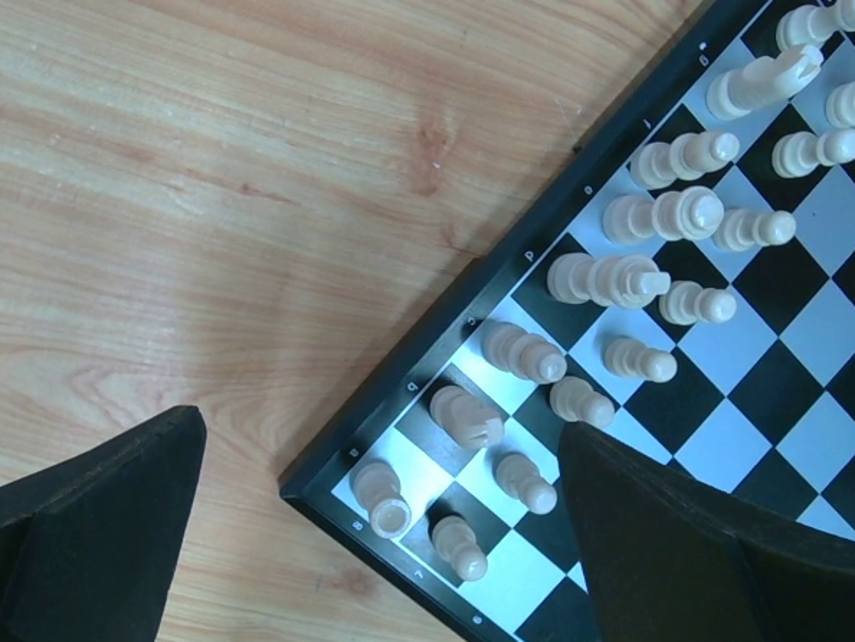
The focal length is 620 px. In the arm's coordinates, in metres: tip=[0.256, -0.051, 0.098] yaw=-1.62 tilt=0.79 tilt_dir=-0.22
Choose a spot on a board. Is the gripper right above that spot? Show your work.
Board: pixel (812, 413)
Spot straight below the gripper: (342, 378)
Offset right in the picture ~ 0.191 m
Offset up in the picture ~ -0.014 m
Picture right, in the arm's axes = (cos(yaw), sin(yaw)) = (cos(-1.62), sin(-1.62)) = (-0.049, -0.999)
Picture up, in the arm's axes = (-sin(yaw), cos(yaw)) = (0.999, -0.049)
Move = offset right * picture right + offset up * picture up = 0.191 * (-0.049, -0.999) + (-0.014) * (0.999, -0.049) = (-0.023, -0.190) m
Target = tip + move = (0.256, -0.051) + (-0.023, -0.190) = (0.233, -0.241) m
Distance to move = sqrt((-0.023)**2 + (-0.190)**2) = 0.191 m
Lined up (within 0.02 m)? 0.191 >= 0.02, so no
